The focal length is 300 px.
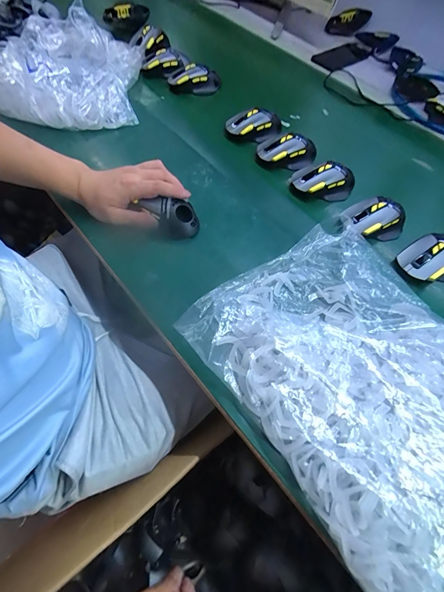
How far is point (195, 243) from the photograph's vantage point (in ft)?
1.486

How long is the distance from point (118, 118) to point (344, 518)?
2.291ft

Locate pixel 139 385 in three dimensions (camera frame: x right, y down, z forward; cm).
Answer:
(-12.1, 13.1, 43.4)

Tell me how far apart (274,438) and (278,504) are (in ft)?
0.979

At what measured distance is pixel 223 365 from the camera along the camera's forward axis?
337 mm

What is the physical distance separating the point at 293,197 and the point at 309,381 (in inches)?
12.80

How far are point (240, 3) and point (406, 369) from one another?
1.220m

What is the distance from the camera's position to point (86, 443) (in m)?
0.384

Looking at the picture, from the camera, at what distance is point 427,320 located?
14.72 inches

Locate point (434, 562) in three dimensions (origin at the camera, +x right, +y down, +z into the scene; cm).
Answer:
(18.5, 23.2, 25.8)

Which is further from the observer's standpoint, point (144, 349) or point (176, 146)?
point (176, 146)

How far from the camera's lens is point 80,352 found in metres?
0.401

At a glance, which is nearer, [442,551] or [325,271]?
[442,551]

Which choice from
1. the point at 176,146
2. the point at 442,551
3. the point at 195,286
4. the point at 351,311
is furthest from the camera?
the point at 176,146

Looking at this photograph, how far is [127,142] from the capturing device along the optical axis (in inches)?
22.31

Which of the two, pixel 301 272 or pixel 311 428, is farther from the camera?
pixel 301 272

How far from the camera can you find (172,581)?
0.423m

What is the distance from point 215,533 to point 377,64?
4.035 ft

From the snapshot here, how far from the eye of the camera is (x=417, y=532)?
267 millimetres

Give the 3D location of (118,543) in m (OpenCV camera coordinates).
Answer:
(-0.163, 0.389, 0.468)

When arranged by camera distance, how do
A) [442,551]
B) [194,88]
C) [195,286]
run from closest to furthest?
[442,551], [195,286], [194,88]

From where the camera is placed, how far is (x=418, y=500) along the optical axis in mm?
276

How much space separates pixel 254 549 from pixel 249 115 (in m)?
0.781
